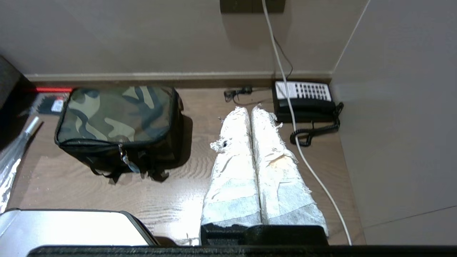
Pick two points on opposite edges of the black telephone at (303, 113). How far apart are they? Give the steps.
Real size ~ 21.9 cm
Edge pixels: (275, 113), (339, 114)
Size in pixels = sqrt((339 - 275)**2 + (114 - 113)**2) = 64 px
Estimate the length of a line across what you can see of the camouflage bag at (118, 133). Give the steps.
Real size ~ 28.0 cm
Edge pixels: (117, 87), (120, 174)
Size in pixels = sqrt((120 - 117)**2 + (174 - 87)**2) = 87 px
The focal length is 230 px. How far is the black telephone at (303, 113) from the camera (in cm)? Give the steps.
Distance from the camera = focal length * real size / size in pixels = 230 * 21.9 / 64 = 78.7 cm
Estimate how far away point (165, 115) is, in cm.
65.0
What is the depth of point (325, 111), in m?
0.793
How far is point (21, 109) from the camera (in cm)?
87.7
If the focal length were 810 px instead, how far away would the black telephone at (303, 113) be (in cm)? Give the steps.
Distance from the camera = focal length * real size / size in pixels = 810 * 21.9 / 64 = 277.2 cm
